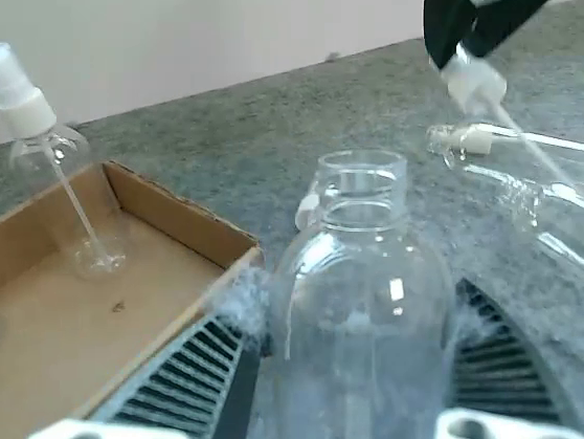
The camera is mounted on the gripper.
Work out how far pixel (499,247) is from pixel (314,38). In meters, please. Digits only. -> 0.288
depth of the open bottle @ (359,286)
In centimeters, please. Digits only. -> 10.3
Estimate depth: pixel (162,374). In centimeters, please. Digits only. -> 9.5
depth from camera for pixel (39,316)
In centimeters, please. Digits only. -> 27.7
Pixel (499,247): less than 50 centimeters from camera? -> Yes
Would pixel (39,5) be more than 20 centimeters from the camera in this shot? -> Yes
